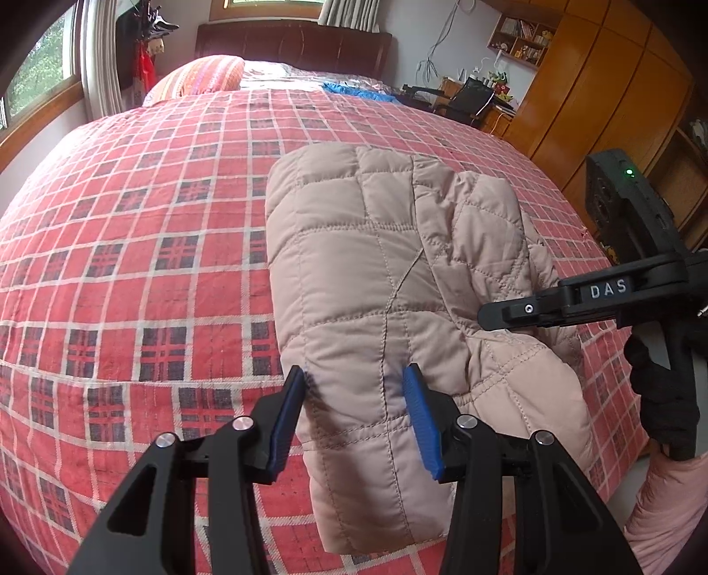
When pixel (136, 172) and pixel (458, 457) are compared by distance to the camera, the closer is pixel (458, 457).
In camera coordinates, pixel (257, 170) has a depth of 299 millimetres.
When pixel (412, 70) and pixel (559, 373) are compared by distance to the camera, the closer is pixel (559, 373).
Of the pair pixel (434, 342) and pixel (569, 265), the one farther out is pixel (569, 265).
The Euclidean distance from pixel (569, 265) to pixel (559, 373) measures 379 millimetres.
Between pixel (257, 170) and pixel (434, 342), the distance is 296 millimetres.
